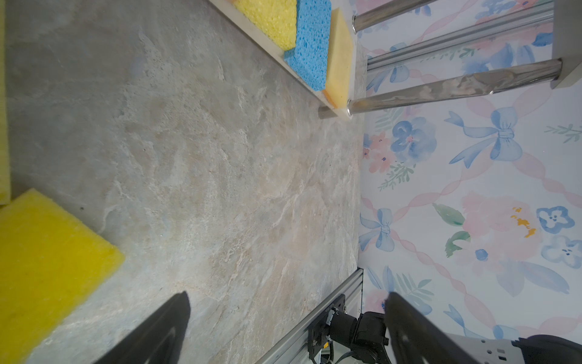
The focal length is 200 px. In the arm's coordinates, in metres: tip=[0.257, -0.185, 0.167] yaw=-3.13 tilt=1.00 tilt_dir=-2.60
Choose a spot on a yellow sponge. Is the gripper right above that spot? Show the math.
Yellow sponge: pixel (47, 267)
Going straight down, the gripper lands at: (146, 244)
Gap right in the picture: about -0.062 m
Gap up in the picture: about 0.004 m
Picture right, in the arm's axes = (cos(yaw), sin(yaw)) = (cos(-3.13), sin(-3.13)) = (-1.000, -0.012)
Picture up, in the arm's axes = (-sin(yaw), cos(yaw)) = (0.012, -1.000)
Move = gap right * picture right + gap up * picture up = -0.062 * (-1.000, -0.012) + 0.004 * (0.012, -1.000) = (0.062, -0.003) m
Goal = tip + move = (0.257, -0.185) + (0.062, -0.003) = (0.319, -0.188) m
Distance to move = sqrt(0.062^2 + (-0.003)^2) = 0.062 m
Lined up (within 0.02 m)? 0.062 >= 0.02, so no
